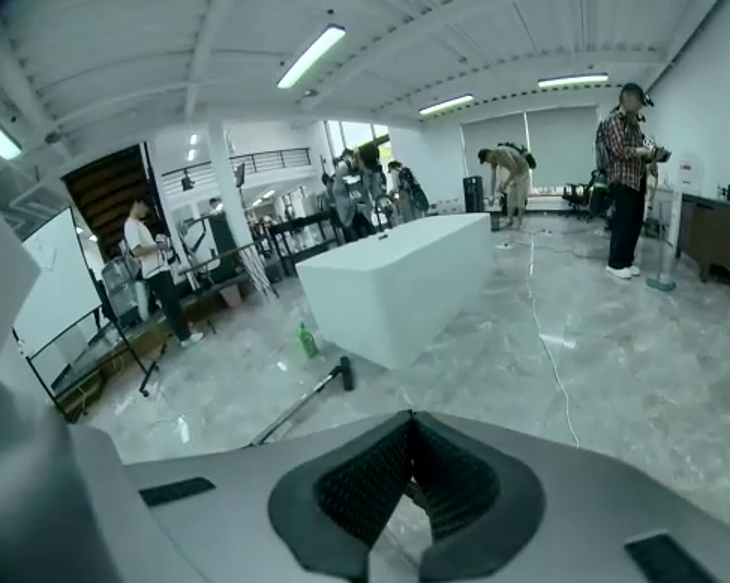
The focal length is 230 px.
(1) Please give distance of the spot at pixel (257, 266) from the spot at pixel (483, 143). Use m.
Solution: approx. 5.39 m
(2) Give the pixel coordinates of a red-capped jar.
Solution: no red-capped jar in this image
